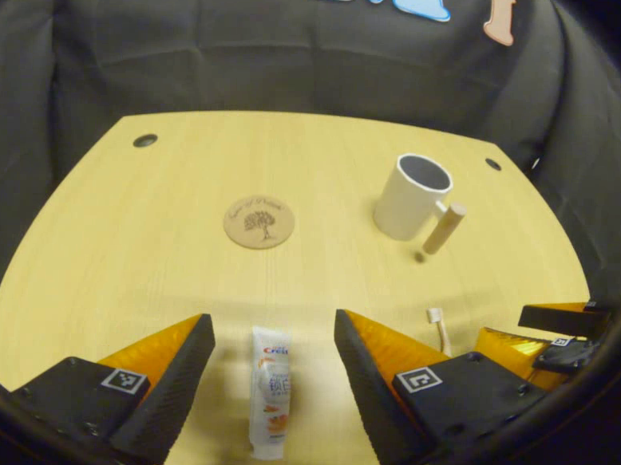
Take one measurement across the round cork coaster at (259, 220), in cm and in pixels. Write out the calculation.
Actual span ≈ 10.2 cm
Opposite edges: (223, 222), (294, 222)
Apparent span = 294 - 223 = 71 px
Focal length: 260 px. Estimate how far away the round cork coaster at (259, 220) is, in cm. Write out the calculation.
Depth = focal length × actual span / apparent span = 260 × 10.2 / 71 = 37.4 cm
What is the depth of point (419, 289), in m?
0.28
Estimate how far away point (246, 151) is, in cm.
51.7
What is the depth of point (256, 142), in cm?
54.7
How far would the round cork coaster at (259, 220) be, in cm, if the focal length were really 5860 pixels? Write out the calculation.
Depth = focal length × actual span / apparent span = 5860 × 10.2 / 71 = 841.9 cm
